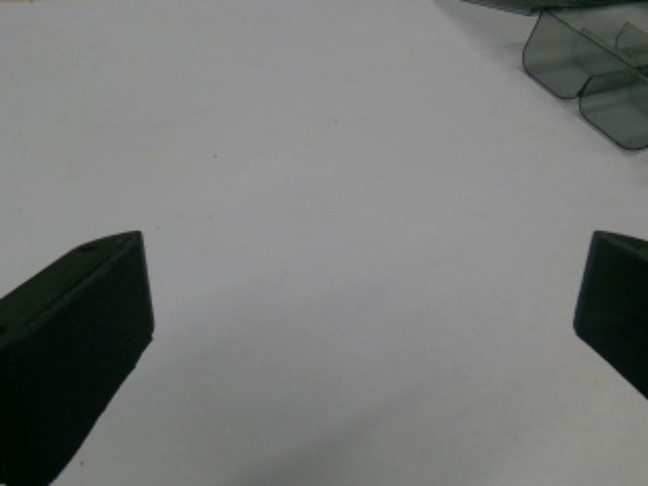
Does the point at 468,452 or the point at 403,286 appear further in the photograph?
the point at 403,286

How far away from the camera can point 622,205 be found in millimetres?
257

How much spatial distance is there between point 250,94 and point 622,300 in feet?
0.777

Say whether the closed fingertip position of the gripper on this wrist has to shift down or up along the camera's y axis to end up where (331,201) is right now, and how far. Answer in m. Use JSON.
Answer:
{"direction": "up", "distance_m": 0.023}

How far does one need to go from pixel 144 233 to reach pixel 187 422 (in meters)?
0.085

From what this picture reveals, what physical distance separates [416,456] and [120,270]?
0.403 ft

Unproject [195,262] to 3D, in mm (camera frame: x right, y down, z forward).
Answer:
(-55, 8, 189)

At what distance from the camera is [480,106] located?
0.301 meters

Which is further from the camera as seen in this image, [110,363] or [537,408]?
[537,408]

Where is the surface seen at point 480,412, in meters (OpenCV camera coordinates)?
(0.060, 0.065, 0.167)

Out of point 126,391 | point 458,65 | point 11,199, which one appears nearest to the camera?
point 126,391

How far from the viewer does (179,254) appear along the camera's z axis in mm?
191

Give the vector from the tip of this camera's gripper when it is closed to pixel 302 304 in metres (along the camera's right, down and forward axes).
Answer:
(-0.021, 0.024, 0.073)

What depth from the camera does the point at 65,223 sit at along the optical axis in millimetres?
192

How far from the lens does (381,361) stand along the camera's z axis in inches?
6.83

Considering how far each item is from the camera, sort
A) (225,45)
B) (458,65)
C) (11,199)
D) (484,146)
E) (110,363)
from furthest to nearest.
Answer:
(458,65) → (225,45) → (484,146) → (11,199) → (110,363)

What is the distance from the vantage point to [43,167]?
8.25 inches

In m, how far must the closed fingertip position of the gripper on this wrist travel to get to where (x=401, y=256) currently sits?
0.100

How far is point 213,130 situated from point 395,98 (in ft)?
0.403

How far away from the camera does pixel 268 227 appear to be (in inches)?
8.15

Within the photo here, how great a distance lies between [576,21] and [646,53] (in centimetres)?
10.2

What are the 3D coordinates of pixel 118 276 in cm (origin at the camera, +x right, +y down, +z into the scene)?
(-3.7, 0.6, 7.9)

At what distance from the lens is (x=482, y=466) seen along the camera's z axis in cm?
15.4

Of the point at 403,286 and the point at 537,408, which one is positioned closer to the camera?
the point at 537,408

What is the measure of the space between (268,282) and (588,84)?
0.270m

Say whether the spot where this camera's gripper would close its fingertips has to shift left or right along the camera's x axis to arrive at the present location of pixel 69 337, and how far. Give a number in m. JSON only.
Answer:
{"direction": "left", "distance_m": 0.051}

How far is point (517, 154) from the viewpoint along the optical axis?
0.272m
